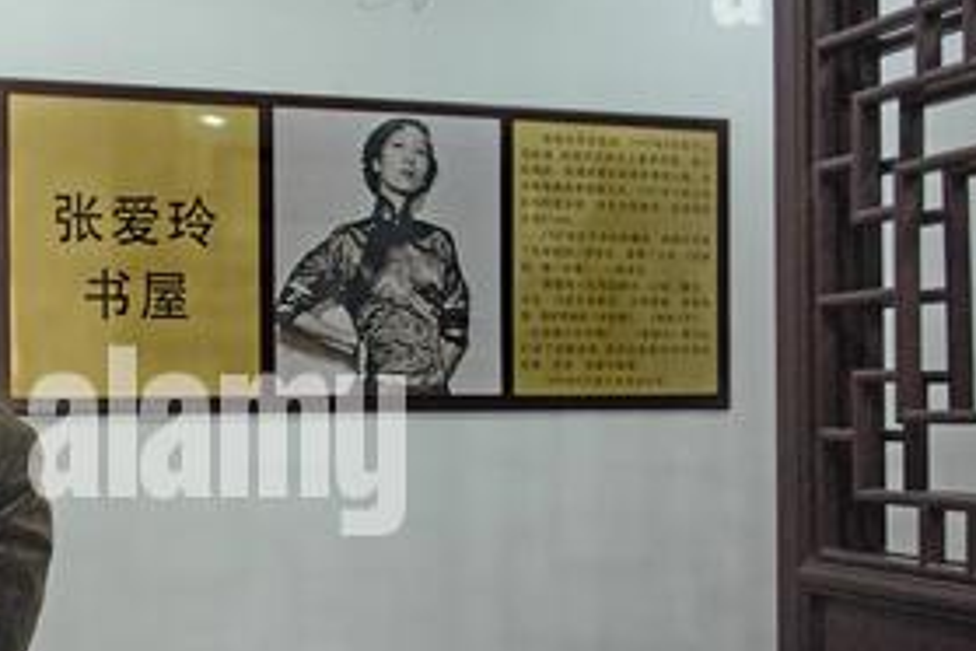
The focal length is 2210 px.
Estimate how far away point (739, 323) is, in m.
4.914
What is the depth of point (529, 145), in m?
4.728
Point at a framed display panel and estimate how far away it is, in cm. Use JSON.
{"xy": [348, 250], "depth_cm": 461.4}
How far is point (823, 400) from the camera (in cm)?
339.9
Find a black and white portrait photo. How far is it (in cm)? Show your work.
Location: (390, 250)
Edges: (362, 113), (425, 397)
Size in the image = √((425 - 362)² + (397 - 113)²) = 291 px
Real size ≈ 61.0 cm
Distance from the camera = focal length × real size / size in the image = 2210 × 61.0 / 291 = 463.3 cm
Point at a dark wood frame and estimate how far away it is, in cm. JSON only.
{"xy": [267, 232], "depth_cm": 455.3}
